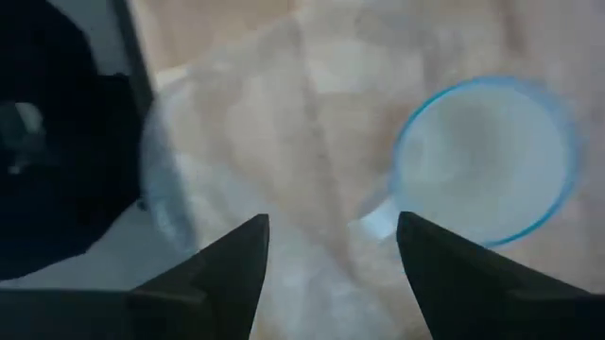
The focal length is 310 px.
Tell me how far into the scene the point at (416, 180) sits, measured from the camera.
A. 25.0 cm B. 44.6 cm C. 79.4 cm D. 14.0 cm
A
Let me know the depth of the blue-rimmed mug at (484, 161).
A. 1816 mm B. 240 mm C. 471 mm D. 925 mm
B
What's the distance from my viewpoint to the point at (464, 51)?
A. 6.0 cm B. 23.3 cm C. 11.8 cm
B
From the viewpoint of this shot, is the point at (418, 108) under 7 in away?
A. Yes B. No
B
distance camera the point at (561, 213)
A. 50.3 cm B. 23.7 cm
B
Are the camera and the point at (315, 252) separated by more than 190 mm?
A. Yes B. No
A
